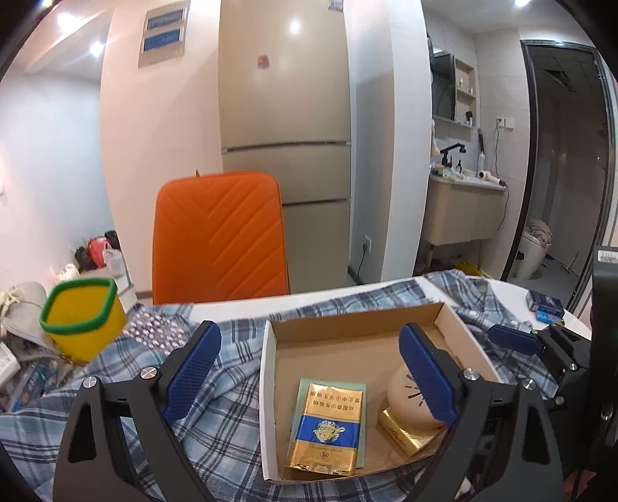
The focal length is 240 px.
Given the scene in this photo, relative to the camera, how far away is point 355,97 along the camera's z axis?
1222 millimetres

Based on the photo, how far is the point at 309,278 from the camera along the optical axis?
1120mm

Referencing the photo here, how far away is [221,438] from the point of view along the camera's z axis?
0.559 feet

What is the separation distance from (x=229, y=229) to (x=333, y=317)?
347mm

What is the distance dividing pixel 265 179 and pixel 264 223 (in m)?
0.096

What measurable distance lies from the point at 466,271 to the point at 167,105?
2.551 meters

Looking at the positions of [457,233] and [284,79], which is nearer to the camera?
[284,79]

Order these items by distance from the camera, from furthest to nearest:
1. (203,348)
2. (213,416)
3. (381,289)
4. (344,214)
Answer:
(344,214) > (381,289) > (213,416) > (203,348)

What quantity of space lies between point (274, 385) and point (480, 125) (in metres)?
2.311

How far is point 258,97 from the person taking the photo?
28.23 inches

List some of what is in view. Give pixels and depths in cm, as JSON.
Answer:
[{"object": "fridge", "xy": [286, 116], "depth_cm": 77.5}, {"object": "blue plaid shirt", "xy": [232, 386], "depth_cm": 22.7}, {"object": "orange chair", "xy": [220, 239], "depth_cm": 52.6}, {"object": "round beige slotted disc", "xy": [406, 394], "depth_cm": 17.5}, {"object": "gold-and-blue packet", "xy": [326, 429], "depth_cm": 16.3}, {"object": "open cardboard box", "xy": [348, 328], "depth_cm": 28.3}]

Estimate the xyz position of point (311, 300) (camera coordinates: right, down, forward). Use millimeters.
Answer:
(6, 69, 377)

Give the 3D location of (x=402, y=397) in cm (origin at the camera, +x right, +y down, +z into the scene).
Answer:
(8.4, 12.4, 17.3)

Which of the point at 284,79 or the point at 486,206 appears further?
the point at 486,206

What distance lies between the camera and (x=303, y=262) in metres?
1.073

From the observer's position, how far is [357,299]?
36.4 cm

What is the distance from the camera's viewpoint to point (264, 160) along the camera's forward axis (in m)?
0.837

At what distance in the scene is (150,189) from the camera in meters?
1.195
